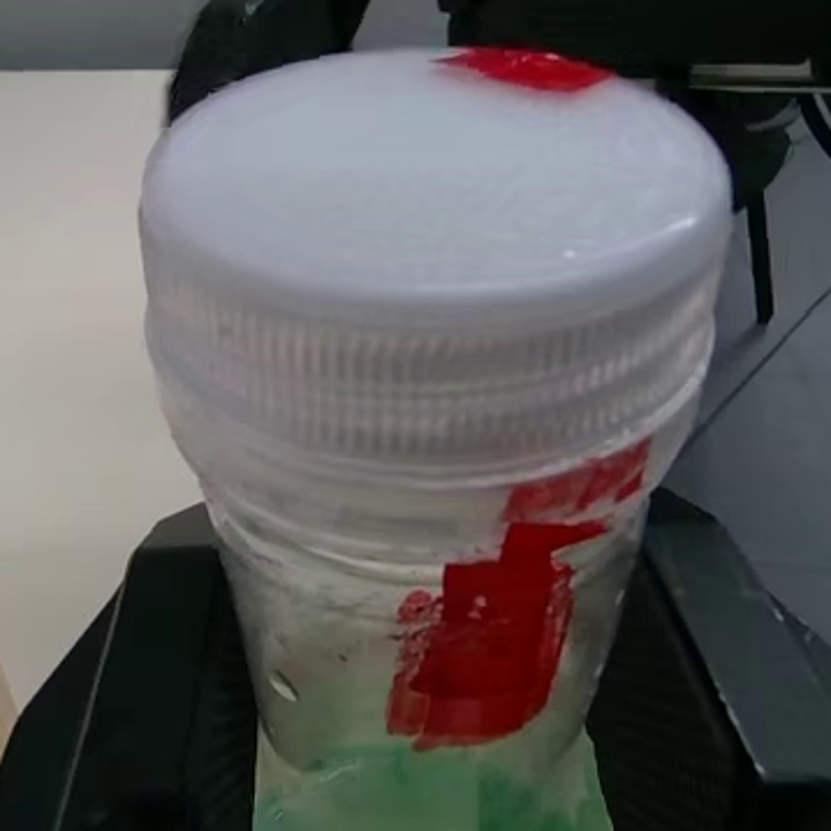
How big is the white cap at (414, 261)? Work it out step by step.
Real size ≈ 3.6 cm
Opposite edges: (144, 261), (721, 261)
Apparent size = 721 - 144 = 577 px
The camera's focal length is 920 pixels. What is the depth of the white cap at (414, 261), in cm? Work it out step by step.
Depth = focal length * real size / apparent size = 920 * 3.6 / 577 = 5.7 cm
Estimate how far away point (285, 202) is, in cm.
5.7
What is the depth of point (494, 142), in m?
0.06
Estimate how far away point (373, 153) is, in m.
0.06
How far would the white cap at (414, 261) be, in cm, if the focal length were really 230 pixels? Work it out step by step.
Depth = focal length * real size / apparent size = 230 * 3.6 / 577 = 1.4 cm
